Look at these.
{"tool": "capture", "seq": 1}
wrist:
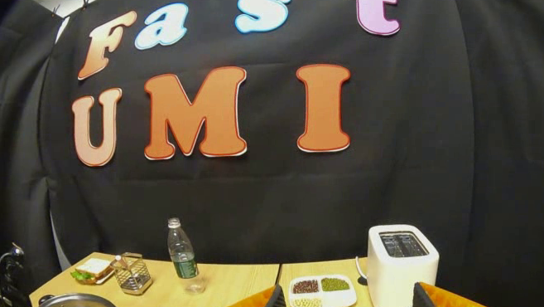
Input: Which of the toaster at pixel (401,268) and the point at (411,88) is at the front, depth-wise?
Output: the toaster at pixel (401,268)
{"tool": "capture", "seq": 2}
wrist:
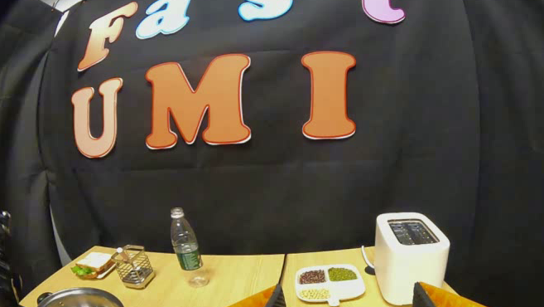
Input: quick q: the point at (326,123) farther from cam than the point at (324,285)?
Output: yes
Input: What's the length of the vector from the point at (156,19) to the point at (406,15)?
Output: 92.2cm
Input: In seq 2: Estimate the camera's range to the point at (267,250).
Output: 84.9cm
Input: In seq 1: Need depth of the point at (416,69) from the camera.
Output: 78.8cm
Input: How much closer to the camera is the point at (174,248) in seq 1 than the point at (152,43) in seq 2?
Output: 23.4cm
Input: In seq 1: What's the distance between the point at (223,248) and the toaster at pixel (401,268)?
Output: 63.0cm
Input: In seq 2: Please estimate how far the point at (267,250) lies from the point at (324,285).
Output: 35.0cm
